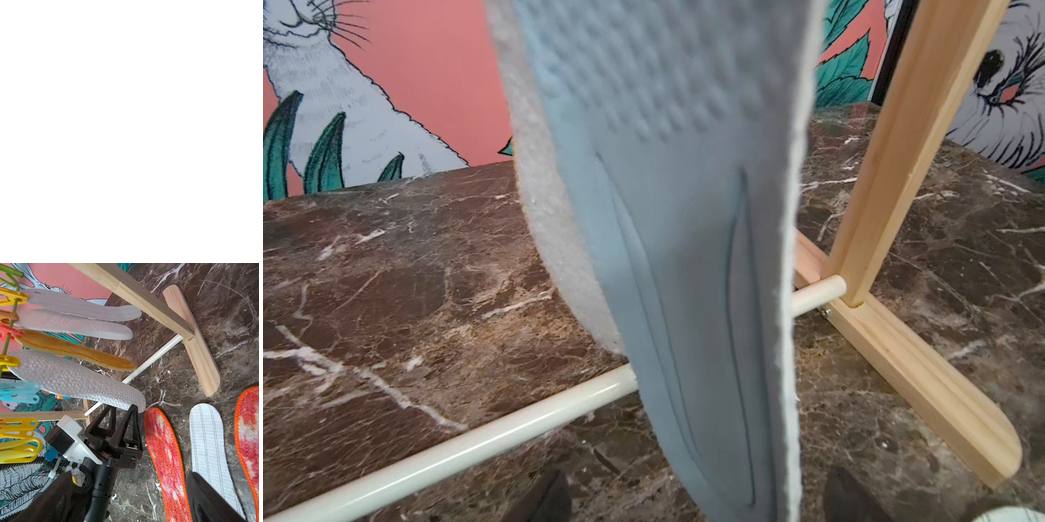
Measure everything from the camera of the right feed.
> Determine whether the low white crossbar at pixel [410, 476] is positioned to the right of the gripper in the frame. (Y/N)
N
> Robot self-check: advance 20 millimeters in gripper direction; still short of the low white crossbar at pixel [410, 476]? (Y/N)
Y
